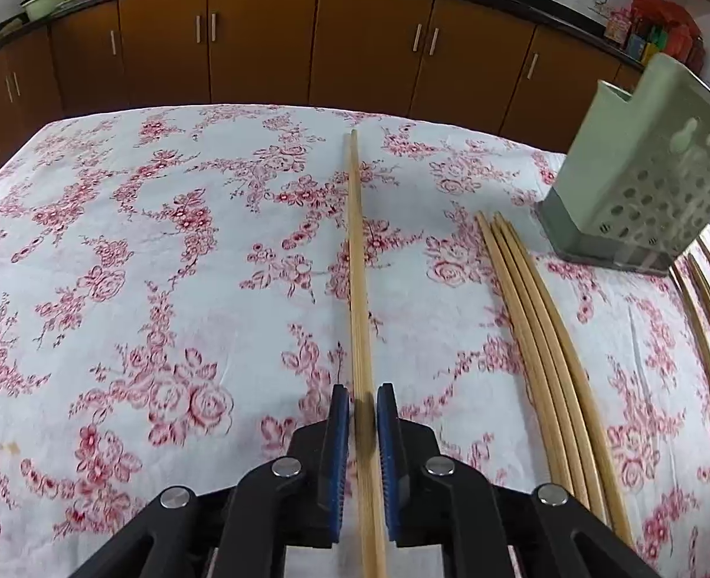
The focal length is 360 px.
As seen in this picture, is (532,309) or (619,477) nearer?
(619,477)

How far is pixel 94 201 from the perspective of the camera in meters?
0.180

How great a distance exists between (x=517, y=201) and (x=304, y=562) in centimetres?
23.9

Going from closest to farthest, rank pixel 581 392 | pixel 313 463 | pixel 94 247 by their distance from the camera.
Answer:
pixel 313 463 → pixel 581 392 → pixel 94 247

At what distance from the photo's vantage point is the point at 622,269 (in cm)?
20.3

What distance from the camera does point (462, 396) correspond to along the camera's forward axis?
13.5cm

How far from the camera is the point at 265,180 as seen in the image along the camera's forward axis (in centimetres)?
20.5

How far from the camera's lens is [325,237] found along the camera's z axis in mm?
180

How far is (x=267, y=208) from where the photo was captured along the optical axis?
19.0 cm

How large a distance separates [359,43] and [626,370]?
49.18 inches

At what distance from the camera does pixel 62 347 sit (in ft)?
0.396

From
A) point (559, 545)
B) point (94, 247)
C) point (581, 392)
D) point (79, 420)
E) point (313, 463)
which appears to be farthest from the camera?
point (94, 247)

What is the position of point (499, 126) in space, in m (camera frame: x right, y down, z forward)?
(0.562, -0.647, 1.257)

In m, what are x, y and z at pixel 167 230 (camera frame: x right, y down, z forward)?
(-0.099, -0.032, 0.172)

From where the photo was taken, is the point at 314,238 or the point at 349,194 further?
the point at 349,194

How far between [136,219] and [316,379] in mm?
137

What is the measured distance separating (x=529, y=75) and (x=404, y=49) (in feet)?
1.563

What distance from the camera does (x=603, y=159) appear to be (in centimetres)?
15.8

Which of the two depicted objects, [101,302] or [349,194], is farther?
[349,194]

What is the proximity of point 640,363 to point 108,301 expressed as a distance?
275 mm

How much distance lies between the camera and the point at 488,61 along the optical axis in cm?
104.9

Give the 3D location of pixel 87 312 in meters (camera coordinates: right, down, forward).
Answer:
(-0.123, 0.009, 0.134)

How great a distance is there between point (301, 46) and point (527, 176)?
1.125 metres
